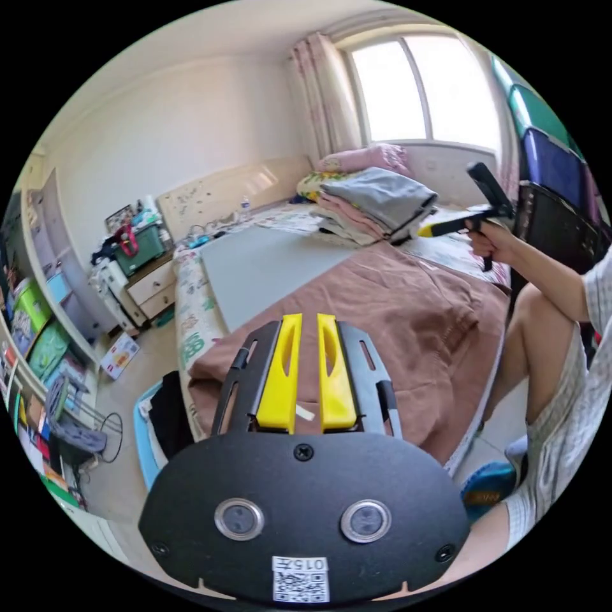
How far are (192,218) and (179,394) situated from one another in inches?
70.17

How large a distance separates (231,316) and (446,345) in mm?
437

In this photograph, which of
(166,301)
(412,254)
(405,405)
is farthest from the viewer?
(166,301)

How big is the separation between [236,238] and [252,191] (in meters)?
1.17

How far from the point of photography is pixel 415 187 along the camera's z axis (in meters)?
0.51

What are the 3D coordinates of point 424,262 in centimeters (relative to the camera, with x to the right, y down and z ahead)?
(31.4, -13.5, 41.3)

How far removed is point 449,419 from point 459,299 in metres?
0.25

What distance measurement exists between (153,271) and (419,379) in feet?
5.68

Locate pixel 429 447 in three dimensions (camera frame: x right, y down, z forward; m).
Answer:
(0.134, 0.150, 0.135)

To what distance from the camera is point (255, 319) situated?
0.34 m

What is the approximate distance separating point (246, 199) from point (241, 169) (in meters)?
0.57

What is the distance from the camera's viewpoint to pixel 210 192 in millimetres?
1477

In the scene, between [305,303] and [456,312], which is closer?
[456,312]

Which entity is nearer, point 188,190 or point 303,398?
point 303,398

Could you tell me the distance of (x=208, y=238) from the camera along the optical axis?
1.26 m

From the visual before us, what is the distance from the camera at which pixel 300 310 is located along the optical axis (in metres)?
0.34

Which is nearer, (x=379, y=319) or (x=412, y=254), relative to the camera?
(x=379, y=319)

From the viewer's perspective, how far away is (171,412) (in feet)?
1.33

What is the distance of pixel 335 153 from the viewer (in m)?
1.55

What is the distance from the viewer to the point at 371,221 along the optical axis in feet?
1.80

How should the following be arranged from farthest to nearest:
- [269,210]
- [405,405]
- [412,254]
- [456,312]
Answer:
1. [269,210]
2. [412,254]
3. [456,312]
4. [405,405]

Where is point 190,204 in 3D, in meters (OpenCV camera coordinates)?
(-1.221, -1.105, 1.408)

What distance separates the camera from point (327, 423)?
0.197ft
